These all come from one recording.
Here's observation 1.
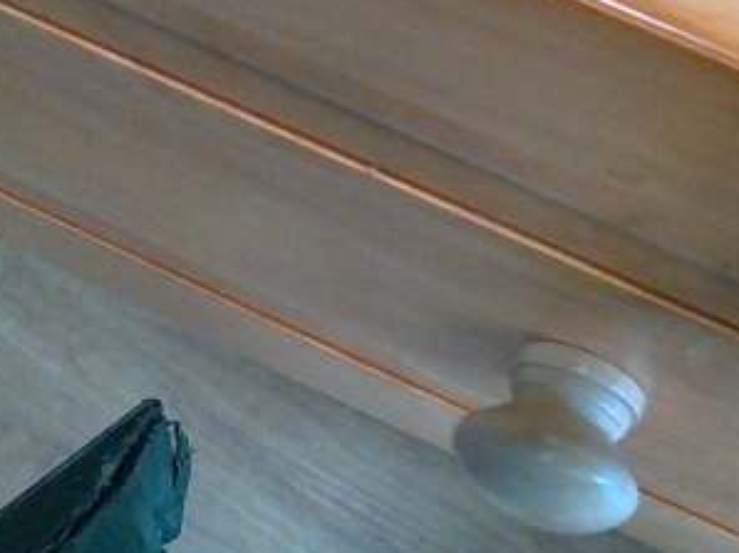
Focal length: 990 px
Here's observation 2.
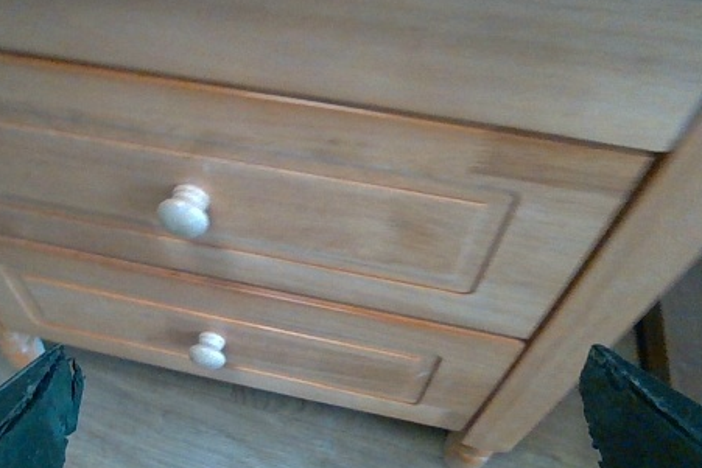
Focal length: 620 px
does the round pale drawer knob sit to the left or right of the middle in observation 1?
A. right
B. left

A. right

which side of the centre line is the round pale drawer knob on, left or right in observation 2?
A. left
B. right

A. left

